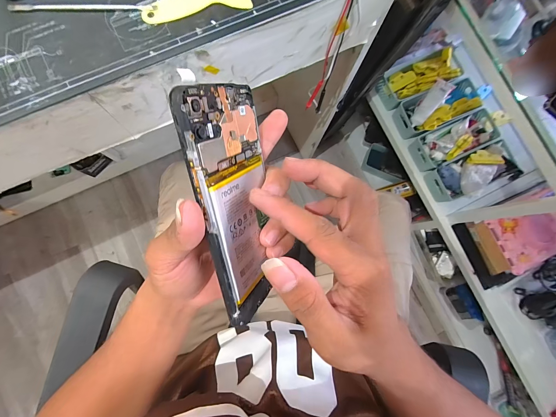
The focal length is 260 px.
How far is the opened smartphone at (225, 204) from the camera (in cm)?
18.0
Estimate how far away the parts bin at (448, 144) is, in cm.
76.4
